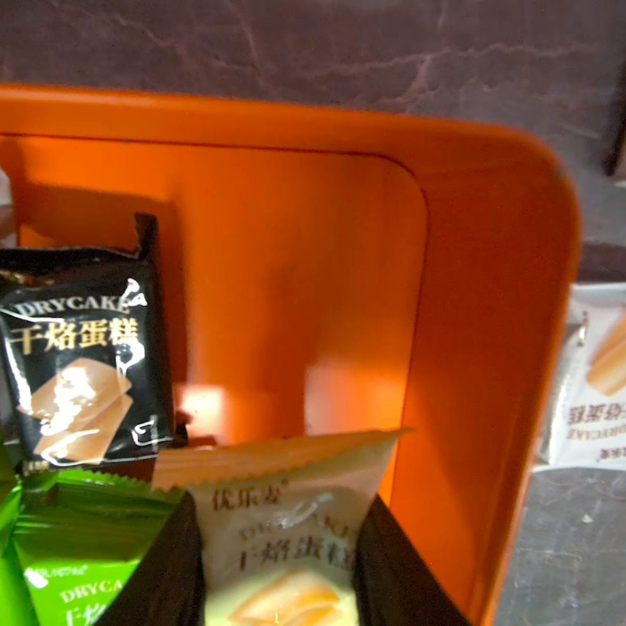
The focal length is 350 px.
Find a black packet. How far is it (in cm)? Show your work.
Location: (64, 305)
Edge pixels: (61, 248), (94, 465)
Apparent size = √((94 − 61)² + (465 − 248)²) = 219 px
Real size ≈ 6.3 cm
Depth = focal length × real size / apparent size = 350 × 6.3 / 219 = 10.1 cm
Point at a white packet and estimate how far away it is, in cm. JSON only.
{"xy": [611, 372], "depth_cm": 13.2}
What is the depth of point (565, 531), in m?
0.17
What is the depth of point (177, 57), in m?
0.10
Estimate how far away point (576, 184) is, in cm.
12.6
